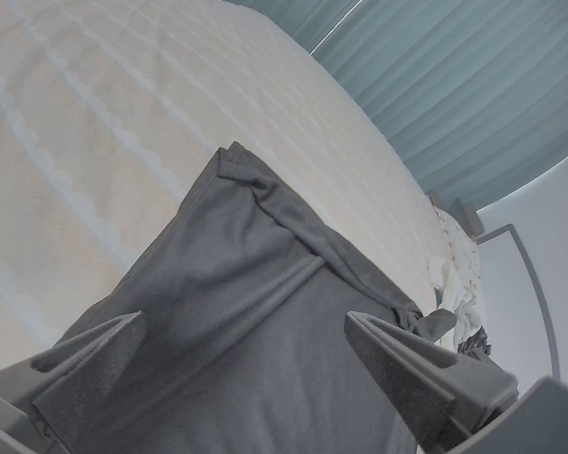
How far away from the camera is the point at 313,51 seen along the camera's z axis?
1.170m

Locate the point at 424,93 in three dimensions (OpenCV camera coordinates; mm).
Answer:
(928, -814, 1150)

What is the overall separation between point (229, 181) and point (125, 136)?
0.115 m

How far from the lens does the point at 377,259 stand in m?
0.398

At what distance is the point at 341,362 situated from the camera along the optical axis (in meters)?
0.236

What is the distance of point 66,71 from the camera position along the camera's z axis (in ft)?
0.408

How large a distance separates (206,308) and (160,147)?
6.17 inches

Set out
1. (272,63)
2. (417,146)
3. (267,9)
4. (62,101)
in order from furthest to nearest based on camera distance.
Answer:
(417,146) > (267,9) > (272,63) > (62,101)

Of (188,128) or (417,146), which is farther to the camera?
(417,146)

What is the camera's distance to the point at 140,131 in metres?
0.173

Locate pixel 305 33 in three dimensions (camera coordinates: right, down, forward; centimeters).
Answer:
(19.4, -121.6, 109.7)

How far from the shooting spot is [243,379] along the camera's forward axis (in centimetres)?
15.3

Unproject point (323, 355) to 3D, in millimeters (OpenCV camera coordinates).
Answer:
(46, 137, 221)

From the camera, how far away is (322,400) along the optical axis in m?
0.197

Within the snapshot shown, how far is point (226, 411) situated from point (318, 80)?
36.87 inches

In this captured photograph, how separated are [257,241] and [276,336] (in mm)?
92

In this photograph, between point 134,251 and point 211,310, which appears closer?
point 134,251

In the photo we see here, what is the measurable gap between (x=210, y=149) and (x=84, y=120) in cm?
13.5

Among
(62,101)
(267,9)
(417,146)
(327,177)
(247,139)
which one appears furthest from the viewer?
(417,146)

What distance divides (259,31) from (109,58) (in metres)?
0.687

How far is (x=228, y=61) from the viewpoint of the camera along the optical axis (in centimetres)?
34.3

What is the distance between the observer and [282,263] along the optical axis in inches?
9.01

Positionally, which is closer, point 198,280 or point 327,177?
point 198,280
